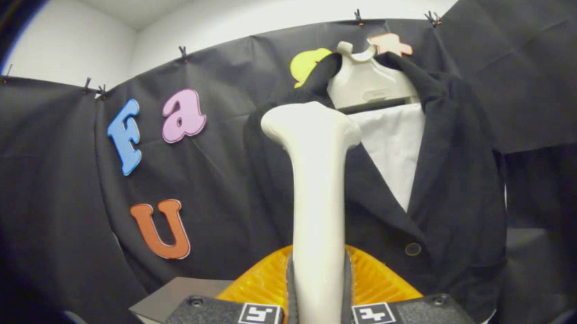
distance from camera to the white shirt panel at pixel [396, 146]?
27.9 centimetres
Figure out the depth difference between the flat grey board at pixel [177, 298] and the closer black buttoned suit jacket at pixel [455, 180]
23.7 centimetres
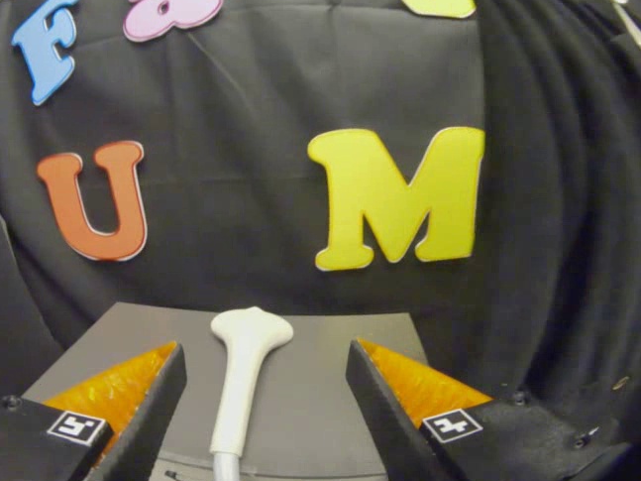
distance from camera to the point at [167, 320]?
48.3 centimetres
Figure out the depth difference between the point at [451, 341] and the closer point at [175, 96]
23.4 centimetres
